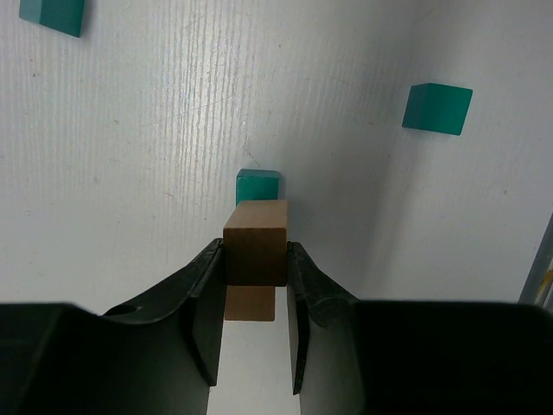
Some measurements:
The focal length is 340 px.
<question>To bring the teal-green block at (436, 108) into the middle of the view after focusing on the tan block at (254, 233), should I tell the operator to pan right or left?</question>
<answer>Right.</answer>
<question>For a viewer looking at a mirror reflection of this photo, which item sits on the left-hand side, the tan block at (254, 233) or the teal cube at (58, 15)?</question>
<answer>The tan block.</answer>
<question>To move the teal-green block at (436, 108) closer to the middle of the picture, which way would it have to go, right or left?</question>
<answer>Left.</answer>
